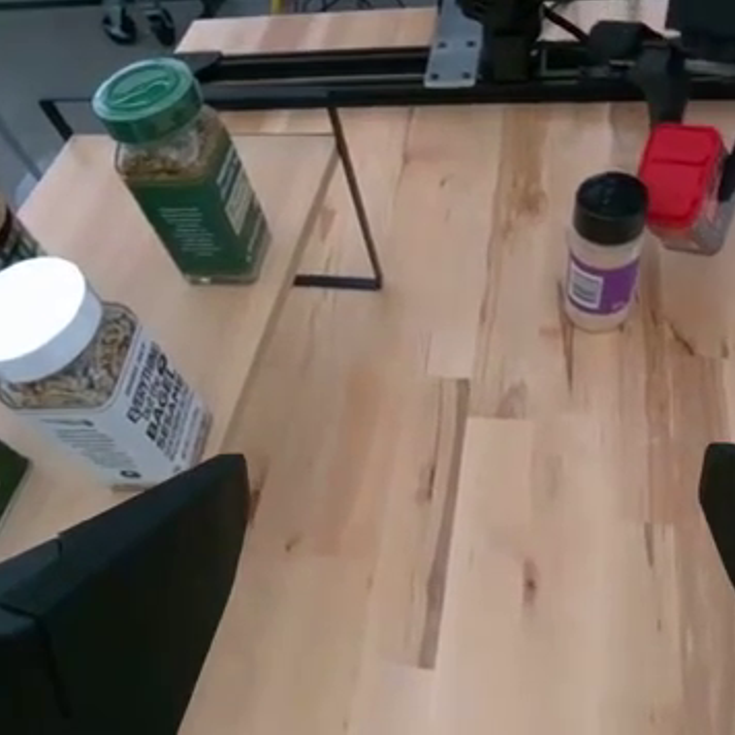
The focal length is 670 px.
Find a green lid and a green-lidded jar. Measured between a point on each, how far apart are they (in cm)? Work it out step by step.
Green lid: at (149, 98), depth ~ 28.1 cm
Green-lidded jar: at (176, 157), depth ~ 29.4 cm
Offset across the image ~ 2.3 cm
Depth offset = 29.4 - 28.1 = 1.3 cm
Distance = sqrt(offset across the image**2 + depth offset**2) = sqrt(2.3**2 + 1.3**2) = 2.6 cm
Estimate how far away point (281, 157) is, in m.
0.417
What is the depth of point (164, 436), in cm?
27.0
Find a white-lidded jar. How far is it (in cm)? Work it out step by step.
Location: (93, 385)
Edge pixels: (44, 428), (135, 316)
Size in the image = sqrt((135 - 44)**2 + (428 - 316)**2) = 144 px
Physical size ~ 5.2 cm
Depth = focal length * physical size / size in the image = 670 * 5.2 / 144 = 24.2 cm
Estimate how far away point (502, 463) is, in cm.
44.3
